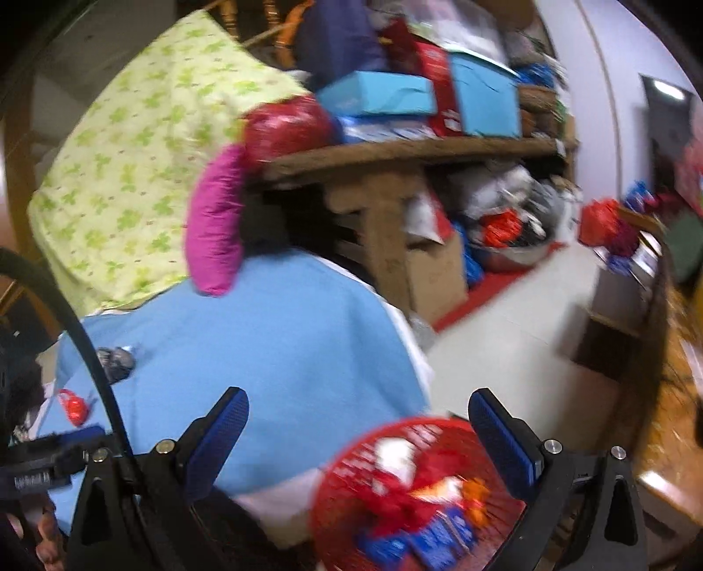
[INFO] additional distance point (x=472, y=210) beyond point (x=462, y=483): 26.7 inches
[INFO] nearer to lens (point (x=524, y=407) / point (x=236, y=421)): point (x=236, y=421)
[INFO] point (x=472, y=210) ↔ point (x=524, y=407) distance: 30.0 inches
[INFO] foreground pick, point (x=325, y=329) vs point (x=311, y=484): point (x=311, y=484)
[INFO] depth at point (x=310, y=219): 45.1 inches
